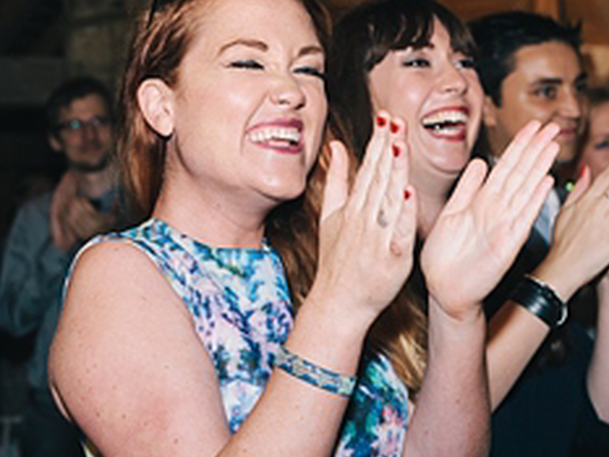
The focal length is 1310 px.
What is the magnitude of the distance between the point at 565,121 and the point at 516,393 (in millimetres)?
617

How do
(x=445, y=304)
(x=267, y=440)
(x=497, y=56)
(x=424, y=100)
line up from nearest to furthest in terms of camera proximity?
(x=267, y=440) < (x=445, y=304) < (x=424, y=100) < (x=497, y=56)

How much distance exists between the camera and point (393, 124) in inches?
45.4

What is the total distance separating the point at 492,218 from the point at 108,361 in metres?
0.37

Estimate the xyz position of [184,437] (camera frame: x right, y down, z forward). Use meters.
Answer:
(-0.10, 0.18, 1.11)

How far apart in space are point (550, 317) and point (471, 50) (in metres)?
0.40

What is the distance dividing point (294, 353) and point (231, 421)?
167 millimetres

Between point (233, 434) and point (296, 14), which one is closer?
point (233, 434)

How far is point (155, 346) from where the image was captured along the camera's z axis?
3.78 feet

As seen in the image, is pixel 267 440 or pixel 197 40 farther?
pixel 197 40

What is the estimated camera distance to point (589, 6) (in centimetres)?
720

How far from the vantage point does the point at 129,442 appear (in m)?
1.13

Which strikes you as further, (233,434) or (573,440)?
(573,440)

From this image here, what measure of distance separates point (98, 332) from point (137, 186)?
0.31 metres

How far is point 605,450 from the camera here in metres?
1.91

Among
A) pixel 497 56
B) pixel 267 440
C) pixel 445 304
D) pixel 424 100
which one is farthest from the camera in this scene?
pixel 497 56

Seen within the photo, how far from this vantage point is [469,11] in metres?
7.38

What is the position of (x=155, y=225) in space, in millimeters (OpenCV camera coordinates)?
(-150, -3, 1315)

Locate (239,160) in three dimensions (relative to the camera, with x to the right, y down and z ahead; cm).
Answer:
(-6, -6, 125)

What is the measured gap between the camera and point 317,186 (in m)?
1.49

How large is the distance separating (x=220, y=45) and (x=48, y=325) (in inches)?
93.2

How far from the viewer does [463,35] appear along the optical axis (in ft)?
5.87

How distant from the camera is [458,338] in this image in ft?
4.23
